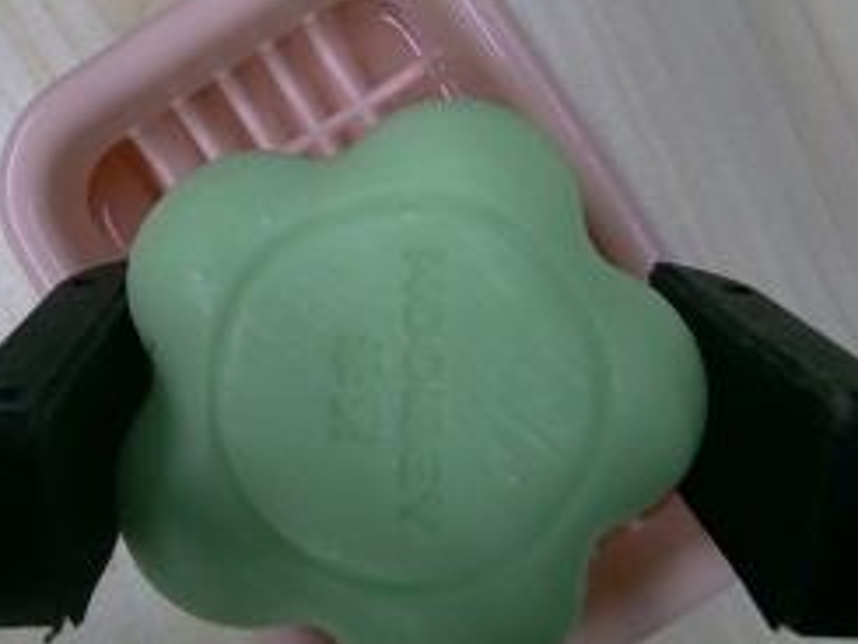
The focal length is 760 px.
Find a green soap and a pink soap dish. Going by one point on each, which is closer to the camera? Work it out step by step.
Green soap: at (421, 411), depth: about 7.1 cm
Pink soap dish: at (355, 26), depth: about 13.4 cm
Depths: 7.1 < 13.4
Closer: green soap
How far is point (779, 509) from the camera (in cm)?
7.1
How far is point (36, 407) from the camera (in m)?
0.065
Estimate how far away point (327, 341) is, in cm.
7.2
